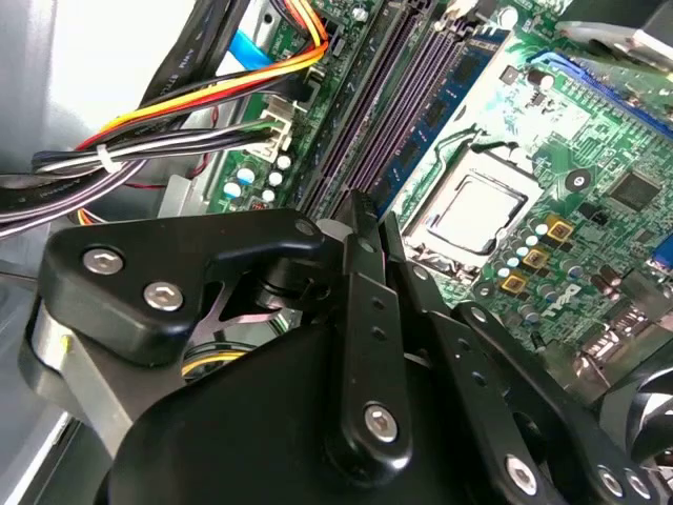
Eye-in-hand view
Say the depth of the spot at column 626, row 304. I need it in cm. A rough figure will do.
24 cm
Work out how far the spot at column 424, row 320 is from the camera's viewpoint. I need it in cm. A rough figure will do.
10 cm
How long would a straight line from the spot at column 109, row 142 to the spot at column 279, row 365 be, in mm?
99 mm
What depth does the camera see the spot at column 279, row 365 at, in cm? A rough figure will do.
8 cm
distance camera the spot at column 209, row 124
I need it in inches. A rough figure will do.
8 in
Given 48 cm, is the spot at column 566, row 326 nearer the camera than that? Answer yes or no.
yes
